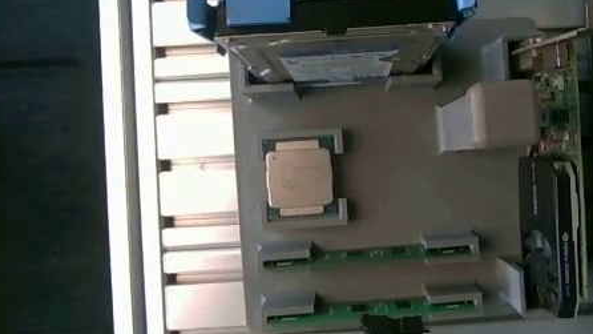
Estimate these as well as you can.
[INFO] distance camera to the hard drive near (547,180): 30.3 cm
[INFO] the hard drive near (547,180) major axis length: 9.0 cm
